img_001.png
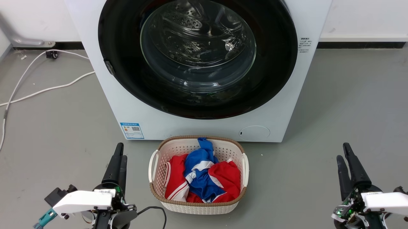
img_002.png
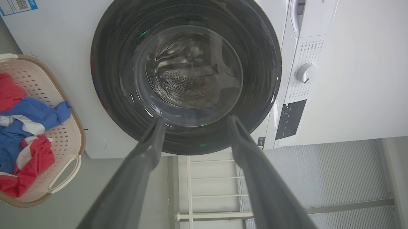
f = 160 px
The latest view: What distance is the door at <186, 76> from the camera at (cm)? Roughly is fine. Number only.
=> 49
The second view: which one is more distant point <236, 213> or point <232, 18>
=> point <236, 213>
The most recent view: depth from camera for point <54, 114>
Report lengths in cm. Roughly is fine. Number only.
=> 39
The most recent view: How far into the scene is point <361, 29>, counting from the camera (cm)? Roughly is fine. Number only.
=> 43
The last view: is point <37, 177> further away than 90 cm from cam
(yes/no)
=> no
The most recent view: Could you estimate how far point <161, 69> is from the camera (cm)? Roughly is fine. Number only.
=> 48
